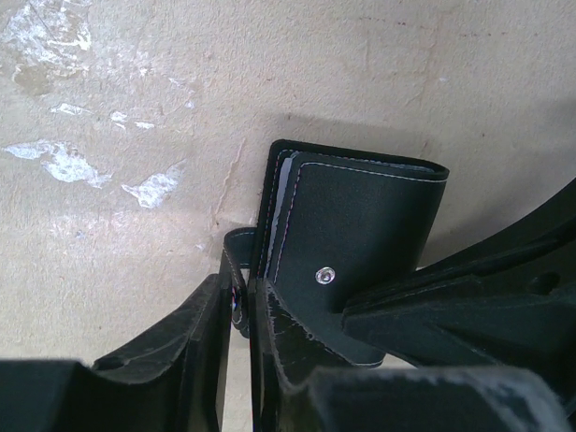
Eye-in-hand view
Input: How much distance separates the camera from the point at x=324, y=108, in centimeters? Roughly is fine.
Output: 17
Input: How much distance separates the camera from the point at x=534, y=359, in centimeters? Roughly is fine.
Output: 15
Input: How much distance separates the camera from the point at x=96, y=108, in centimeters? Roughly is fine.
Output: 16
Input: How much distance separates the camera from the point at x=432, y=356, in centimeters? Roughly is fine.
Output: 17
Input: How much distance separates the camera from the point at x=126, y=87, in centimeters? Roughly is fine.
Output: 16
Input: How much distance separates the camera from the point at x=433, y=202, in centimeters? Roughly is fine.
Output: 18
